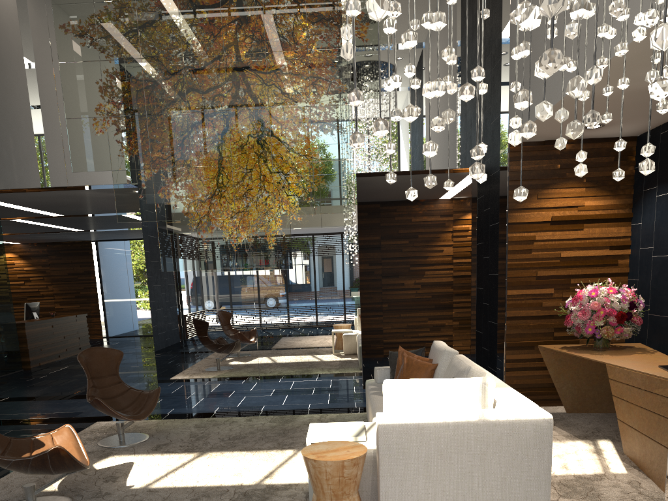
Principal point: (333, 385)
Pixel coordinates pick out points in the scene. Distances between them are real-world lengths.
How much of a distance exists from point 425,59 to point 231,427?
5038mm

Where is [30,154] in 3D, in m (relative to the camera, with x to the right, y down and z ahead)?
(-3.86, -2.95, 7.17)

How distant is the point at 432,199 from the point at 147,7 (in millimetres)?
5522

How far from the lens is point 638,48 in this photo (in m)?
3.38

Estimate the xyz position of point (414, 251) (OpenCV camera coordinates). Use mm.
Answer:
(1455, -2424, 10161)

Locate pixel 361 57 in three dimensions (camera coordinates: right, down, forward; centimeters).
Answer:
(33, -401, 688)

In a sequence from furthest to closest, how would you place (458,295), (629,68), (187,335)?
(458,295), (187,335), (629,68)

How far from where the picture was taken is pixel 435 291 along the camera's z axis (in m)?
10.3

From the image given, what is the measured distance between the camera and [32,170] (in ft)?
23.7

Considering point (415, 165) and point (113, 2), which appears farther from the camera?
point (415, 165)

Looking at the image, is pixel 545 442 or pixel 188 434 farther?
pixel 188 434

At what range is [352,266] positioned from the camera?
736cm

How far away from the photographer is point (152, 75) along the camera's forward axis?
611 cm

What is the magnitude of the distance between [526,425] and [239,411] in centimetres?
404

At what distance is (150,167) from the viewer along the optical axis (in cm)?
630

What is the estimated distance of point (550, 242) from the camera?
5936 mm

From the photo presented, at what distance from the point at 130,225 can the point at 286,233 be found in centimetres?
652

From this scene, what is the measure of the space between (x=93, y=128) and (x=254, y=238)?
2.12 metres

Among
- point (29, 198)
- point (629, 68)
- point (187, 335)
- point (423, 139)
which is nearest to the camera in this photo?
point (629, 68)

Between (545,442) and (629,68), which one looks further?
(629,68)

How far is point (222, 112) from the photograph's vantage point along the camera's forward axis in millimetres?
6171

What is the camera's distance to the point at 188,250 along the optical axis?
6.47 meters

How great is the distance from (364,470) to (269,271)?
442 cm
